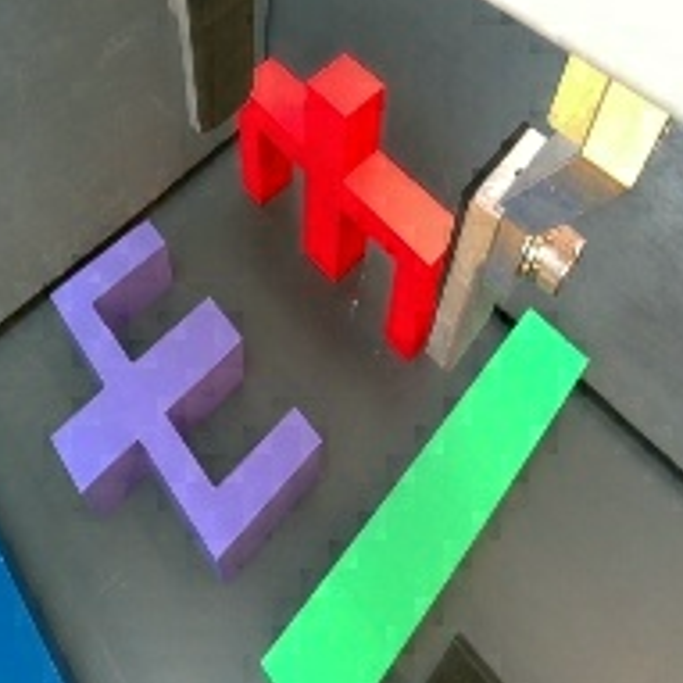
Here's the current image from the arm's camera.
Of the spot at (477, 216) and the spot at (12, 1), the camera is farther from the spot at (12, 1).
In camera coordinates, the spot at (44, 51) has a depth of 32.5 cm.
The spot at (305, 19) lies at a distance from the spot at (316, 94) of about 16.6 cm.
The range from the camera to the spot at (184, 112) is 38.7 cm.
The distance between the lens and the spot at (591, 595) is 28.9 cm.
